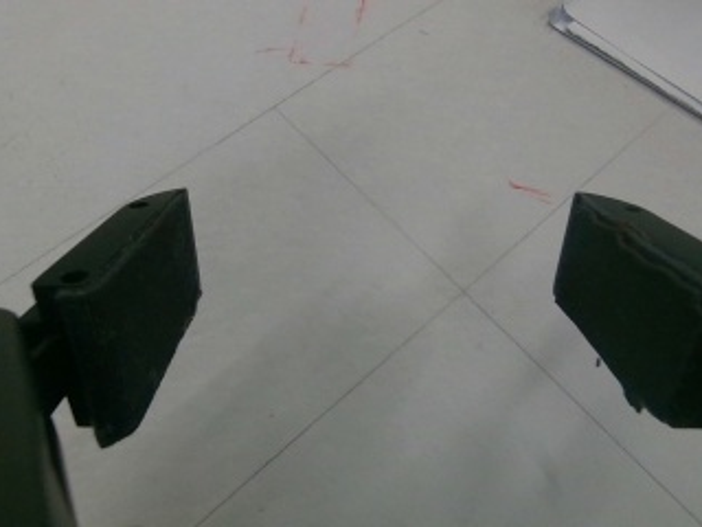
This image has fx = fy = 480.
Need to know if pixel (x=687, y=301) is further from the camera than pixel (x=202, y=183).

No

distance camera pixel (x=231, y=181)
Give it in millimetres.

Pixel (x=231, y=181) is at a depth of 155 mm.

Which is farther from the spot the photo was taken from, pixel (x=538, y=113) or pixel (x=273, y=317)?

Given pixel (x=538, y=113) and pixel (x=273, y=317), the farther one from the lens is pixel (x=538, y=113).

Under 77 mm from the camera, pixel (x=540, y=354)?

No

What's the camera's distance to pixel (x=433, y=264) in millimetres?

The distance between the lens and pixel (x=433, y=264) is 142 mm.

